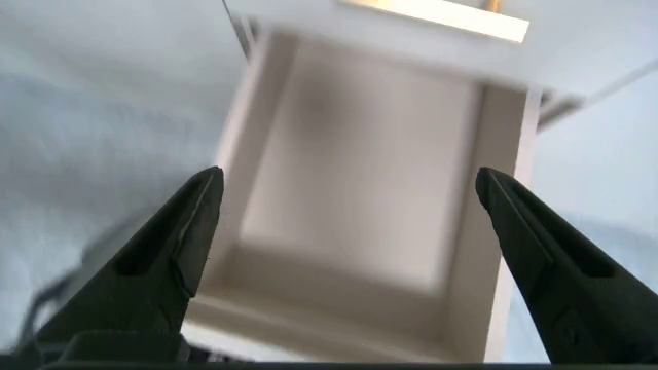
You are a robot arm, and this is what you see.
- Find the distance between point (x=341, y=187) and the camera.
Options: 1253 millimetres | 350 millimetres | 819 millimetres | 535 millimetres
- 535 millimetres
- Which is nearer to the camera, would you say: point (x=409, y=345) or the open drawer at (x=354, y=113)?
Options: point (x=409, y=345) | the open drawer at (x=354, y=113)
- point (x=409, y=345)
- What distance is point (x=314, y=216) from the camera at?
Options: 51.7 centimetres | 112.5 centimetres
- 51.7 centimetres
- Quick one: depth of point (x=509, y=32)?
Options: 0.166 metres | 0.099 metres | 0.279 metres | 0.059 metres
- 0.279 metres
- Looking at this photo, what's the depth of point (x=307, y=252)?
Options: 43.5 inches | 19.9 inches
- 19.9 inches
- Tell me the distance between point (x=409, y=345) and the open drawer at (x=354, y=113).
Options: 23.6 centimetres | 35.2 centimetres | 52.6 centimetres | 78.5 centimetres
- 35.2 centimetres
